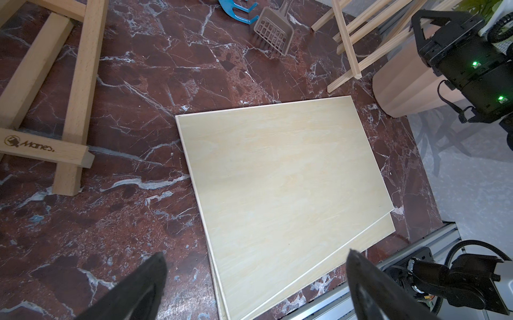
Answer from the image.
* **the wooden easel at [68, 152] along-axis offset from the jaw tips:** 111 millimeters.
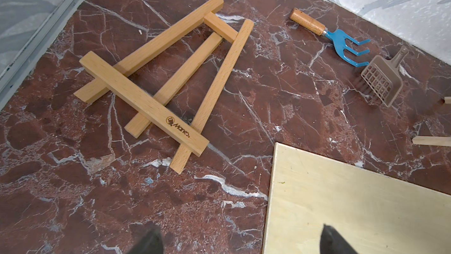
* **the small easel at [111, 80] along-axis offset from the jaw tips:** 203 millimeters.
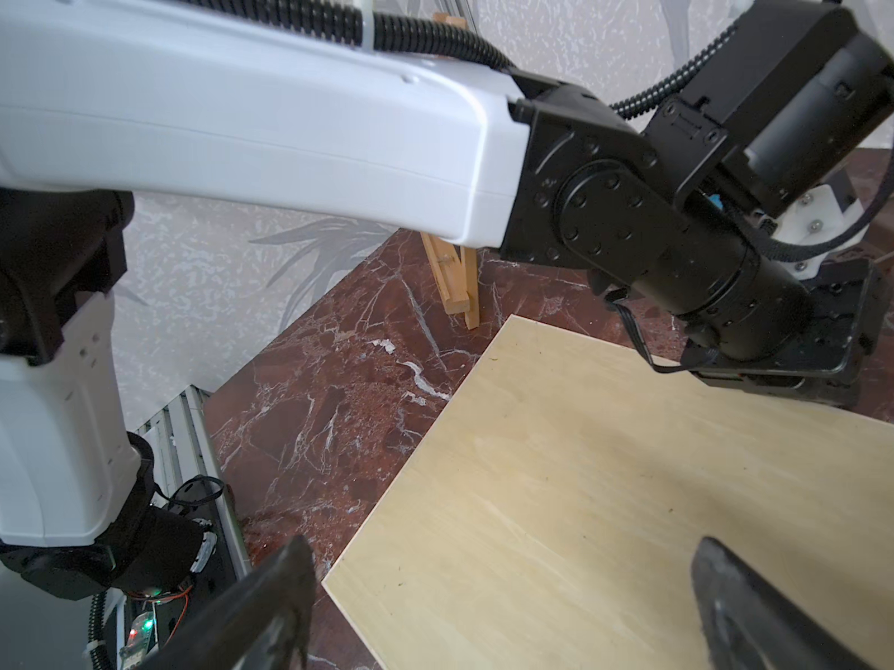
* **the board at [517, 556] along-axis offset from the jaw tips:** 117 millimeters.
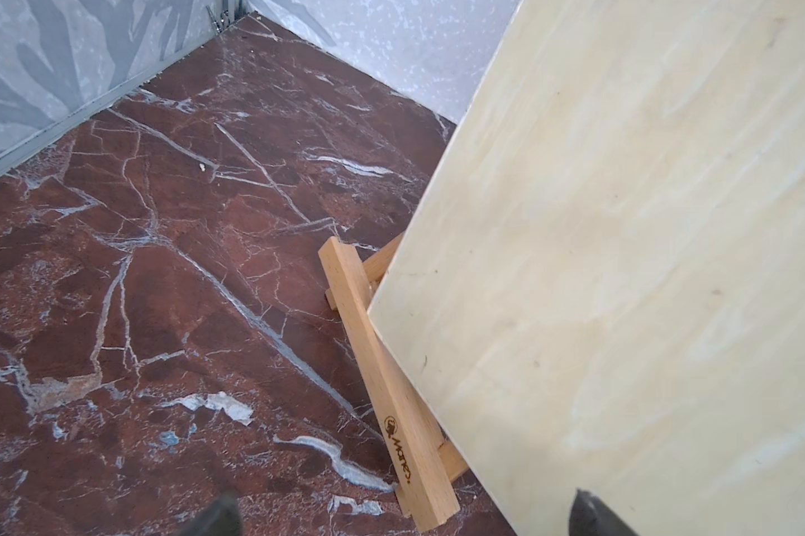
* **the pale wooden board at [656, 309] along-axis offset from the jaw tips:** 64 millimeters.
